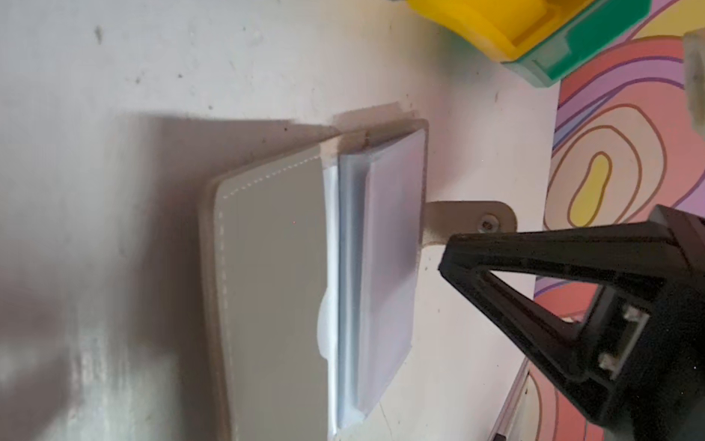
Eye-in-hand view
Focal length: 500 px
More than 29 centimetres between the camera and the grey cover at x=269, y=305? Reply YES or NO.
NO
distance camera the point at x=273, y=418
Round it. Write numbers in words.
thirteen centimetres
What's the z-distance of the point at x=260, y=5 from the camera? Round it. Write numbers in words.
twelve centimetres
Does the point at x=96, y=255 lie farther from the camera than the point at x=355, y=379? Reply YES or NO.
NO
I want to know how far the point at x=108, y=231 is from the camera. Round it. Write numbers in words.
nine centimetres
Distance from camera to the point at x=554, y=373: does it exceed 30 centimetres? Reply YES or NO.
NO
